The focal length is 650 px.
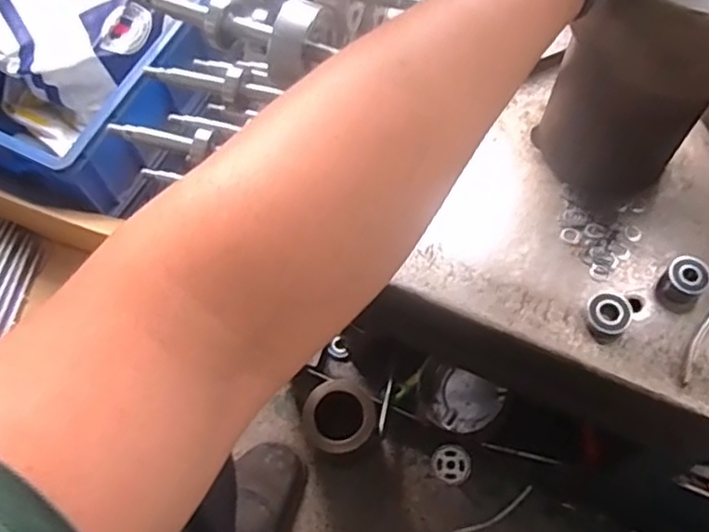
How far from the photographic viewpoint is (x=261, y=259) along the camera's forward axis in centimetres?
23.1

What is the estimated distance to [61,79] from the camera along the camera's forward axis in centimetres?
88.7

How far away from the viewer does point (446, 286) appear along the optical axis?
0.525 metres

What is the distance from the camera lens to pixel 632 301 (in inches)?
20.21

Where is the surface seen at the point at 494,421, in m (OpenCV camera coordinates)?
(0.190, 0.211, 0.879)

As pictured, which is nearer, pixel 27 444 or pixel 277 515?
pixel 27 444

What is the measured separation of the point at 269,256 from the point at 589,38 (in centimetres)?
30.4

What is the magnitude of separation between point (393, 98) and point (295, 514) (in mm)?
722

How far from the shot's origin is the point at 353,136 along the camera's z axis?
0.841ft

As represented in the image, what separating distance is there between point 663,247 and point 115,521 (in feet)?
1.554

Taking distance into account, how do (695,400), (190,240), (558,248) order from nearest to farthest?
(190,240) → (695,400) → (558,248)

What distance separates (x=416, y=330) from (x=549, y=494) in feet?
0.906

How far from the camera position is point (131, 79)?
2.743 ft

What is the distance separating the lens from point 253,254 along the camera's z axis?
230 mm

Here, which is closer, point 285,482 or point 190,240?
point 190,240

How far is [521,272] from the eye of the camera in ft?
1.737

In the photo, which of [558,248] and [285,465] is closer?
[558,248]

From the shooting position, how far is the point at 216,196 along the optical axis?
0.232 metres

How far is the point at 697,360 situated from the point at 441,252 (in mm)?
211

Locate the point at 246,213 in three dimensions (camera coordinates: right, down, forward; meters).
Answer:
(-0.038, -0.019, 0.231)

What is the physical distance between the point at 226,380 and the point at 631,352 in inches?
14.45

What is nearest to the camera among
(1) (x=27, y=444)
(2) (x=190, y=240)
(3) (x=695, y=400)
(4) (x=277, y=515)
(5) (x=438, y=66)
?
(1) (x=27, y=444)

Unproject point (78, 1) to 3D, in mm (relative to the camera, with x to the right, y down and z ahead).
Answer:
(-382, -366, 907)
